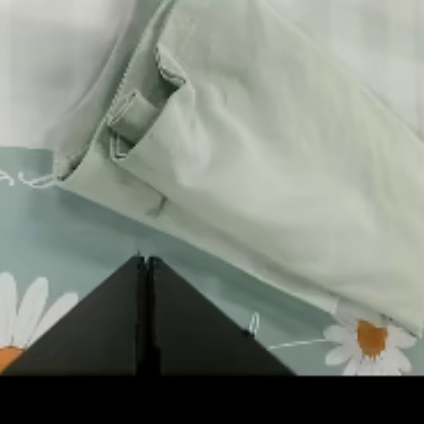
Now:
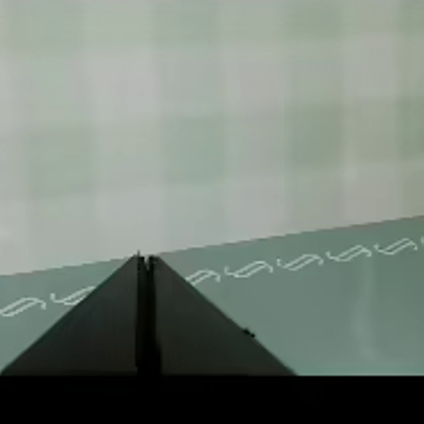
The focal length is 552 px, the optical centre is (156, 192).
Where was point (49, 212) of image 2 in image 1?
[27, 89]
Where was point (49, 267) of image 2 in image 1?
[20, 141]
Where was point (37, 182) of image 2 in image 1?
[20, 60]
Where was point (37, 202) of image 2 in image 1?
[18, 78]
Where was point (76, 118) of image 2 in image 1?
[61, 14]
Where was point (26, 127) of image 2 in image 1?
[17, 9]
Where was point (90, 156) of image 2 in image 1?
[69, 51]
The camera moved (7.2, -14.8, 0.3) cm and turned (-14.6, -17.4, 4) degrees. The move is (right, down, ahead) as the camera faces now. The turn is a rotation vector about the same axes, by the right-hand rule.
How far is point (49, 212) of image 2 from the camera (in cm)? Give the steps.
In image 1: (27, 89)
Lens distortion: small
With the camera's turn undone = (27, 89) rotated by (14.6, 17.4, -4) degrees = (182, -59)
Disparity in y = -59 − 212 = -271 px
Pixels from centre = -59 − 192 = -251 px
Depth = (focal length × move down − pixels from centre × move ahead) / disparity = (552 × (-14.8) − (-251) × 0.3) / (-271) = (-8169.6 − (-75.3)) / (-271) = -8094.3 / (-271) = 29.9 cm
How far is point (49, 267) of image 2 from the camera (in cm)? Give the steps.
In image 1: (20, 141)
Lens distortion: small
With the camera's turn undone = (20, 141) rotated by (14.6, 17.4, -4) degrees = (180, -1)
Disparity in y = -1 − 267 = -268 px
Pixels from centre = -1 − 192 = -193 px
Depth = (focal length × move down − pixels from centre × move ahead) / disparity = (552 × (-14.8) − (-193) × 0.3) / (-268) = (-8169.6 − (-57.9)) / (-268) = -8111.7 / (-268) = 30.3 cm
